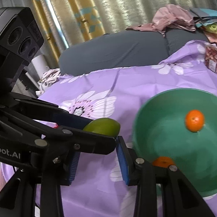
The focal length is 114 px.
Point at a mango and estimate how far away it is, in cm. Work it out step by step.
Position in the image: (102, 127)
Edge pixels: (89, 122), (120, 130)
Span in pixels = √((120 − 89)² + (130 − 122)²) = 32 px
Physical span ≈ 3.4 cm
Depth = focal length × physical span ÷ span in pixels = 114 × 3.4 ÷ 32 = 12.1 cm
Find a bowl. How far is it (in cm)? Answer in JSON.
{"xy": [143, 109], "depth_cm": 18.6}
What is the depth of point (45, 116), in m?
0.127
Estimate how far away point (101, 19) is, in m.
0.830
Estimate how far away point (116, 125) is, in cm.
12.1
